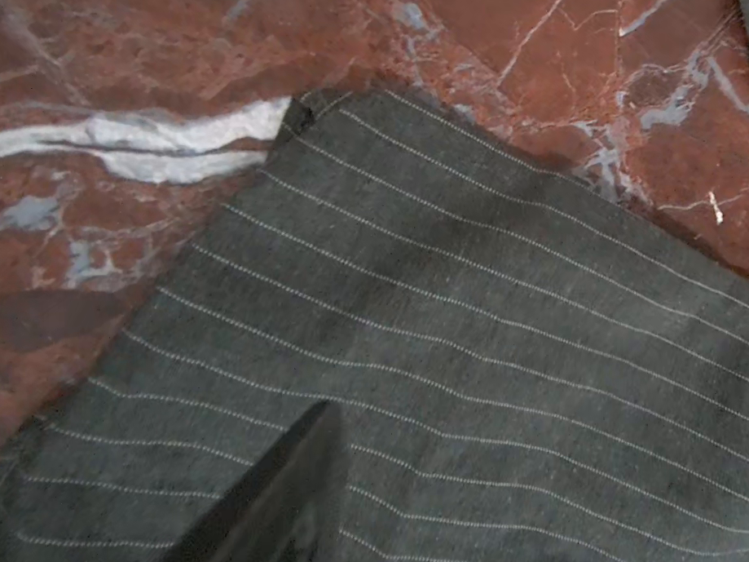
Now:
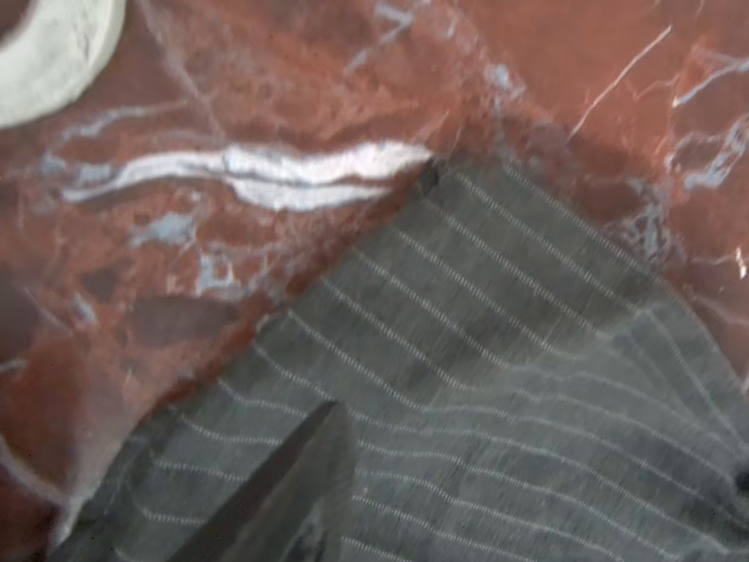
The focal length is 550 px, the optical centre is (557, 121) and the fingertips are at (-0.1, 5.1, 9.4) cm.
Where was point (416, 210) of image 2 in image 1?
[296, 155]
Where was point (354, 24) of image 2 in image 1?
out of view
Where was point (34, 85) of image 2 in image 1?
out of view
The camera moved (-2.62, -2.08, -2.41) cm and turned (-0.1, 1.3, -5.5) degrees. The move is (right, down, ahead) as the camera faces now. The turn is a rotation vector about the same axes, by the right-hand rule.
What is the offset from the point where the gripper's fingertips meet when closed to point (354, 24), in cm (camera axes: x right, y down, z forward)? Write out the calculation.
Same point in image 1: out of view, so can't triangulate
Estimated depth ≈ 17.8 cm
Right of the camera = (x - centre x) * depth / focal length = (354 - 557) * 17.8 / 550 = -6.6 cm
Down from the camera = (y - centre y) * depth / focal length = (24 - 121) * 17.8 / 550 = -3.1 cm
From the fingertips = (right, down, depth) - fingertips = (-6.6, -3.1, 17.8) - (-0.1, 5.1, 9.4) = (-6.5, -8.2, 8.4) cm
Would closing now pinch that exact spot? no
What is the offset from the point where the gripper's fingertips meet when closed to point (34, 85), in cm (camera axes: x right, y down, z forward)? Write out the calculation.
Same point in image 1: out of view, so can't triangulate
Estimated depth ≈ 14.3 cm
Right of the camera = (x - centre x) * depth / focal length = (34 - 557) * 14.3 / 550 = -13.6 cm
Down from the camera = (y - centre y) * depth / focal length = (85 - 121) * 14.3 / 550 = -0.9 cm
From the fingertips = (right, down, depth) - fingertips = (-13.6, -0.9, 14.3) - (-0.1, 5.1, 9.4) = (-13.5, -6.0, 4.9) cm
Would closing now pinch that exact spot? no
